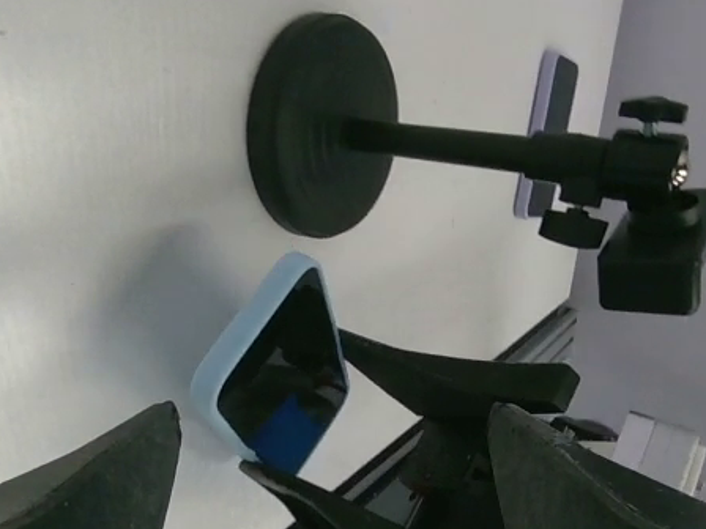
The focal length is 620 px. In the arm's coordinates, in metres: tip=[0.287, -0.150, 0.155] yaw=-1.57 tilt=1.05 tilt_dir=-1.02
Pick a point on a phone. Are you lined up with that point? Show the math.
Phone: at (278, 364)
Going straight down, the gripper lands at: (15, 305)
Offset right in the image ≈ 0.073 m
Offset up in the image ≈ -0.037 m
Image right, in the arm's axes = (cos(yaw), sin(yaw)) = (cos(-1.57), sin(-1.57)) = (0.001, -1.000)
Image up, in the arm's axes = (-sin(yaw), cos(yaw)) = (1.000, 0.001)
Move = offset right * image right + offset up * image up = 0.073 * (0.001, -1.000) + (-0.037) * (1.000, 0.001) = (-0.037, -0.073) m
Goal = tip + move = (0.287, -0.150) + (-0.037, -0.073) = (0.250, -0.223) m
Length of the move = sqrt((-0.037)^2 + (-0.073)^2) = 0.082 m
Lined up (within 0.02 m)? 0.082 >= 0.02, so no
